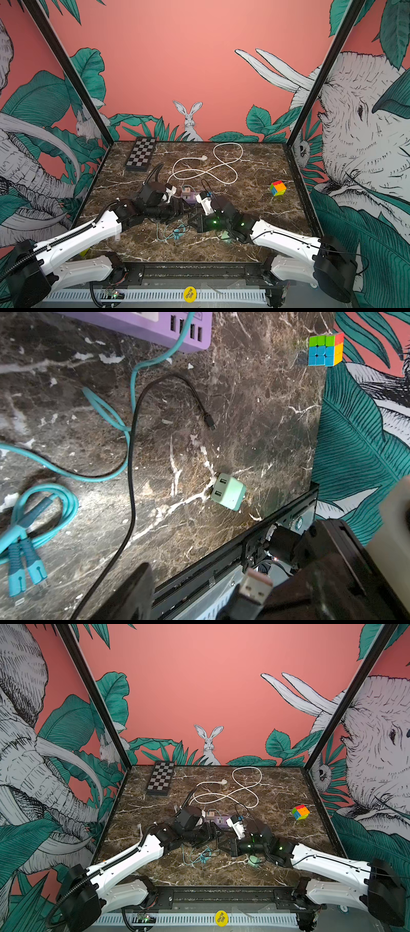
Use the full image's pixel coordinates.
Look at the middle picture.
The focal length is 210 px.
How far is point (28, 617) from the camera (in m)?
0.170
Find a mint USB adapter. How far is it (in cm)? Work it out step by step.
Pixel: (227, 495)
Opposite edges: (213, 485), (243, 497)
Size in the image = √((243 - 213)² + (497 - 485)²) = 32 px
Physical size ≈ 4.9 cm
Distance = focal length × physical size / size in the image = 210 × 4.9 / 32 = 32.2 cm
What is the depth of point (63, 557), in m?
0.181
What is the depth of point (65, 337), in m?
0.155
